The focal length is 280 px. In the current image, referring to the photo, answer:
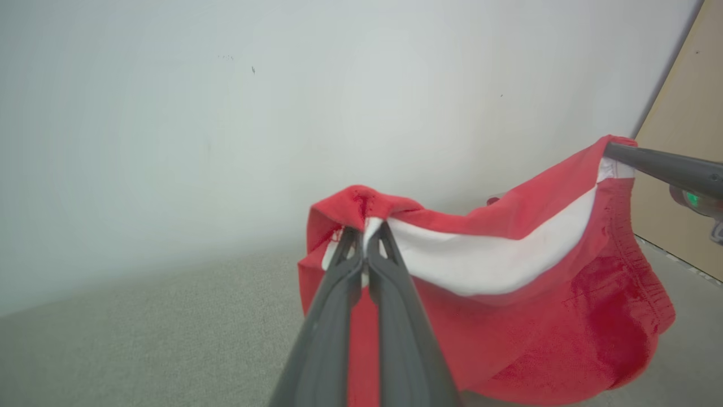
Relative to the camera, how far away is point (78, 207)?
0.40m

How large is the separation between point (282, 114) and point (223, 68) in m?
0.11

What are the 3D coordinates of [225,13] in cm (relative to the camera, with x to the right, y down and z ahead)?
(-19.6, -29.3, 38.1)

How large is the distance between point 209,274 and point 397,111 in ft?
1.54

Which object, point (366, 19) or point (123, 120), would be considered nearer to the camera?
point (123, 120)

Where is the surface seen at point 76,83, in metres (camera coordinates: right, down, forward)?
(-0.384, -0.177, 0.342)

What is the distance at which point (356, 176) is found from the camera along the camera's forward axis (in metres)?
0.61

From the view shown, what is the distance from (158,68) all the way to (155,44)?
0.03 metres

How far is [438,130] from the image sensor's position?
2.153 feet

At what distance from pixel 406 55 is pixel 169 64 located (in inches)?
16.15

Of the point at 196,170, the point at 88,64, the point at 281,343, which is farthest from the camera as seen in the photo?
the point at 196,170

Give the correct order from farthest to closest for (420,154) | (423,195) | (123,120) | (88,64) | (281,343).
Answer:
1. (423,195)
2. (420,154)
3. (123,120)
4. (88,64)
5. (281,343)

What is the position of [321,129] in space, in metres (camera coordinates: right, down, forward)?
(-0.076, -0.166, 0.526)

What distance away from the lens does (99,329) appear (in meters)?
0.30

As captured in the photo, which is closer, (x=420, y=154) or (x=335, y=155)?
(x=335, y=155)

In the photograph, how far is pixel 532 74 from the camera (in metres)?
0.71

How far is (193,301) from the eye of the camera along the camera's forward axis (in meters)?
0.34

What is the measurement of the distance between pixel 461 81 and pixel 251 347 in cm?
65.8

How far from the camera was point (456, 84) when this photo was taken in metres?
0.62

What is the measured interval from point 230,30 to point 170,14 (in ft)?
0.26

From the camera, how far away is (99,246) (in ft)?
1.44

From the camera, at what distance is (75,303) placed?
1.083 feet

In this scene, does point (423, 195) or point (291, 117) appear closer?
point (291, 117)
